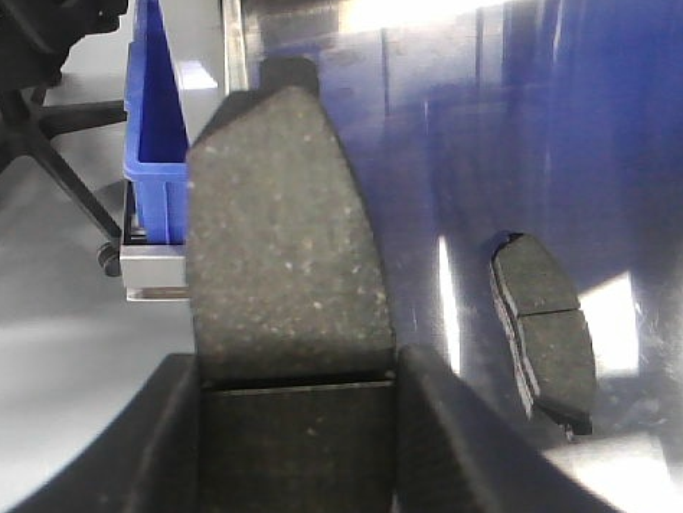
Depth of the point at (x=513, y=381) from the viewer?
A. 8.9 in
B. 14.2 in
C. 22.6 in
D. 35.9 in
B
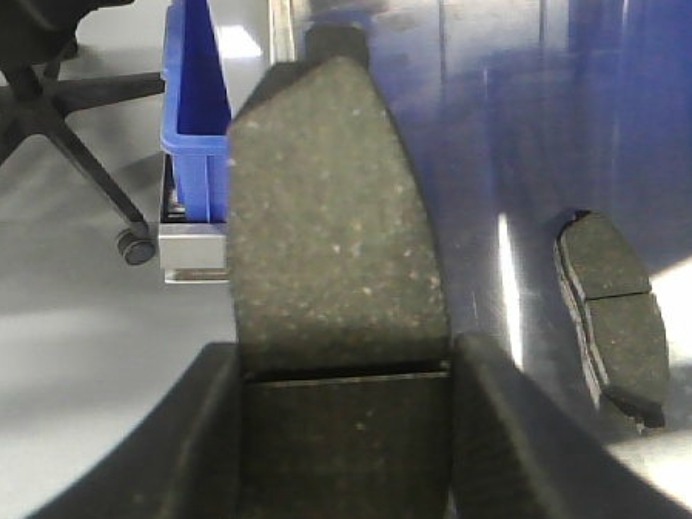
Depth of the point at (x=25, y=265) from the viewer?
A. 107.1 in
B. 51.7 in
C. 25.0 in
B
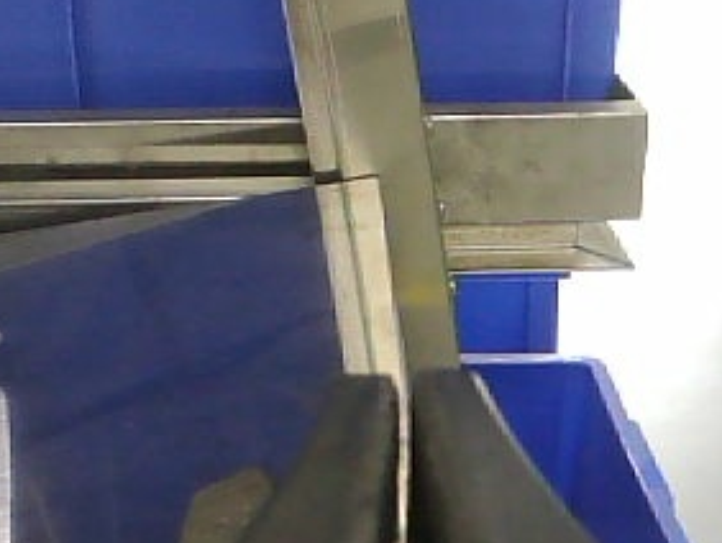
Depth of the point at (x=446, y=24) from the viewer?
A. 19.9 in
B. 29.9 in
B
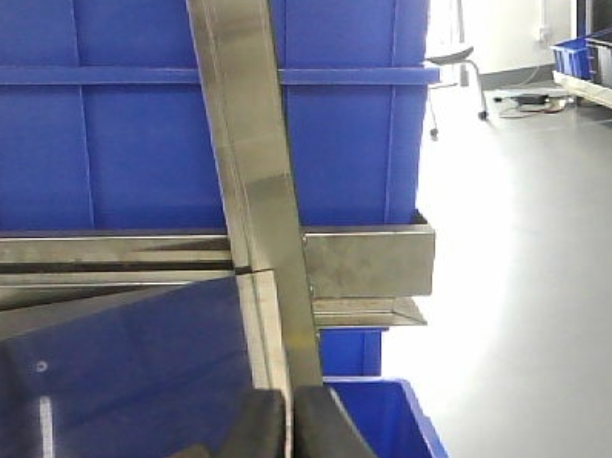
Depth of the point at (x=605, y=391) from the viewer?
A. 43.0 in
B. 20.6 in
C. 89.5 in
C
